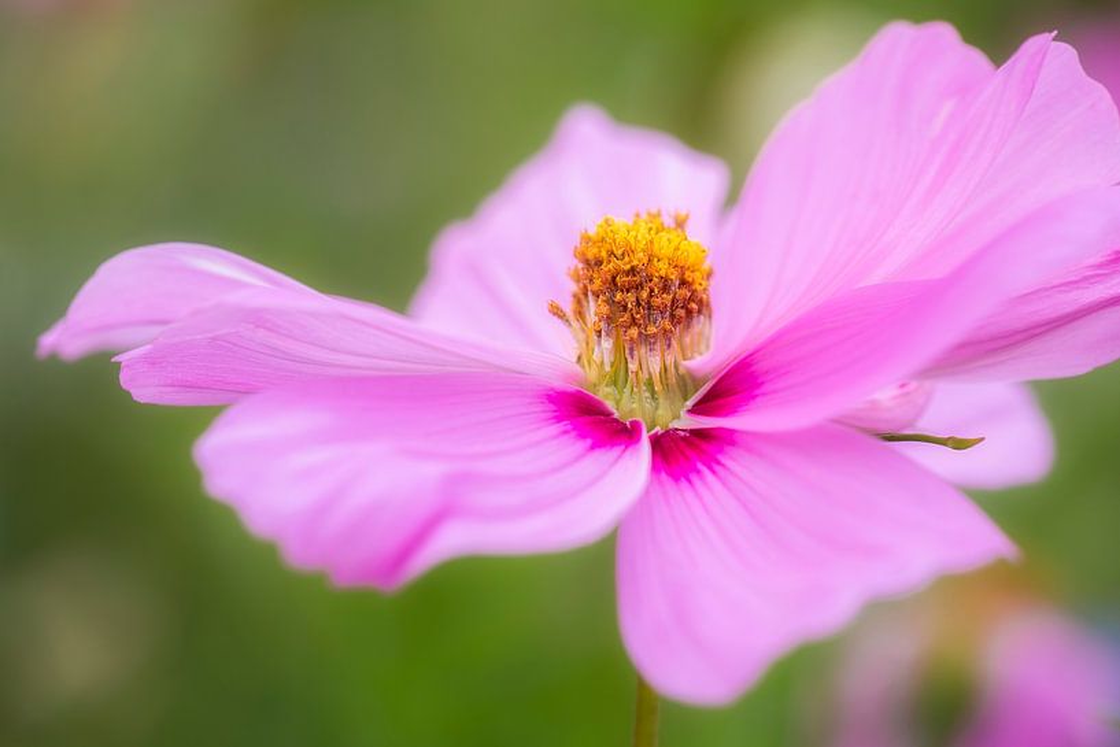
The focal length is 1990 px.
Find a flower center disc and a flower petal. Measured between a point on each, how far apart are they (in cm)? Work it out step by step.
Flower center disc: pixel (639, 313), depth: about 14.1 cm
Flower petal: pixel (302, 350), depth: about 12.3 cm
Offset across the image: about 2.2 cm
Depth offset = 14.1 - 12.3 = 1.8 cm
Straight-line distance = sqrt(offset across the image^2 + depth offset^2) = sqrt(2.2^2 + 1.8^2) = 2.8 cm
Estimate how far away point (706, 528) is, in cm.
11.7
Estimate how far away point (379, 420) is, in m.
0.119
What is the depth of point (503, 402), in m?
0.128
